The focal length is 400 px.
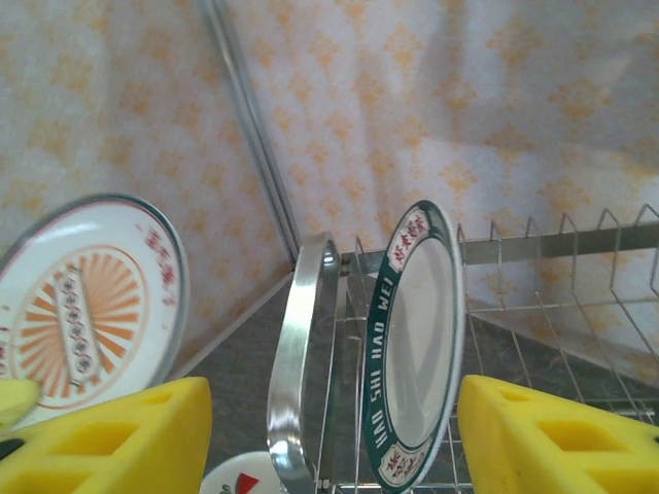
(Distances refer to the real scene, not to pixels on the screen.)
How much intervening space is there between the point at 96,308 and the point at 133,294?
33mm

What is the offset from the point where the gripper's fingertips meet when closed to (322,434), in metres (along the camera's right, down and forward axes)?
(-0.007, 0.082, 0.151)

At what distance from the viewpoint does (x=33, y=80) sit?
0.541 metres

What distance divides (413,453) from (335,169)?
592 mm

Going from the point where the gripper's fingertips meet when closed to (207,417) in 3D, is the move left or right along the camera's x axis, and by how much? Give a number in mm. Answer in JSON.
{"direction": "left", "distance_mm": 29}

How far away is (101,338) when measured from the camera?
10.63 inches

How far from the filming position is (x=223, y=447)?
0.637 m

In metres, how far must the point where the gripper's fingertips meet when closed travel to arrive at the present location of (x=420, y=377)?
0.169

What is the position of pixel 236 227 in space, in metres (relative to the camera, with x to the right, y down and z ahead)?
(-0.210, -0.034, 0.867)

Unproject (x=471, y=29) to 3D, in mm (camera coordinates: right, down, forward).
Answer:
(157, -246, 457)

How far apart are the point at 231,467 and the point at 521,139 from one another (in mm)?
610

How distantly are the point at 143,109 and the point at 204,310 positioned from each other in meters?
0.418

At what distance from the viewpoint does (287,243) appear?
982 mm

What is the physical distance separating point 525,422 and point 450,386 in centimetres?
11.7

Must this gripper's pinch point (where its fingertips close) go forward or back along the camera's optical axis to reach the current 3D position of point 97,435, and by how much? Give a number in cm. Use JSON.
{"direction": "back", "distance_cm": 2.2}

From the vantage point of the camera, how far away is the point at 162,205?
72.6 centimetres

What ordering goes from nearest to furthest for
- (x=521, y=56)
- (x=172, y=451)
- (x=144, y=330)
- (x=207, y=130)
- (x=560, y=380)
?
(x=172, y=451)
(x=144, y=330)
(x=521, y=56)
(x=560, y=380)
(x=207, y=130)

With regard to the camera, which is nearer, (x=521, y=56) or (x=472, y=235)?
(x=521, y=56)

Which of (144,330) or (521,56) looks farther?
(521,56)

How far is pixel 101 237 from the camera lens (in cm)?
29.8

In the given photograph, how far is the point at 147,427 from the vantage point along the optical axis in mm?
67

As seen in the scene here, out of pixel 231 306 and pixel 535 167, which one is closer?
pixel 535 167

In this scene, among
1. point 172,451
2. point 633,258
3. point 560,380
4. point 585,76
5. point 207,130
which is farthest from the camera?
point 207,130

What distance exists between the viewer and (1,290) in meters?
0.290

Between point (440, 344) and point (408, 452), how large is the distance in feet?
0.219

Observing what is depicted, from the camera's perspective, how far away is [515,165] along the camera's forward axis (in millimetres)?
519

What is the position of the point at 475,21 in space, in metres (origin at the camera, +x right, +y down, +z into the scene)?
(0.160, -0.251, 0.450)
